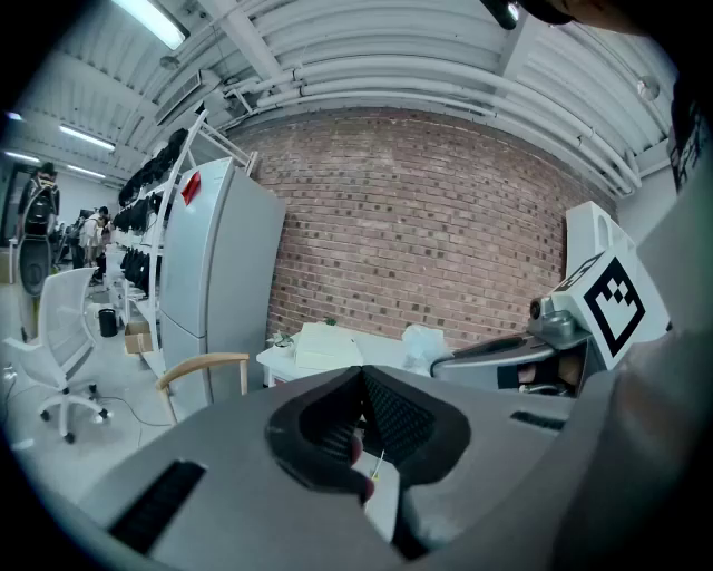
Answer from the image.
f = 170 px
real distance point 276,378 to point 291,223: 103.4 cm.
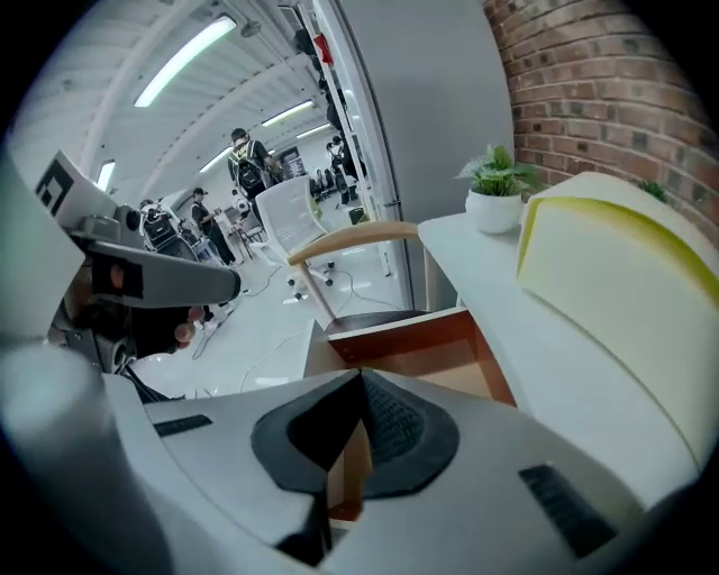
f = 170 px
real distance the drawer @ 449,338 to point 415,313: 18.8 cm.
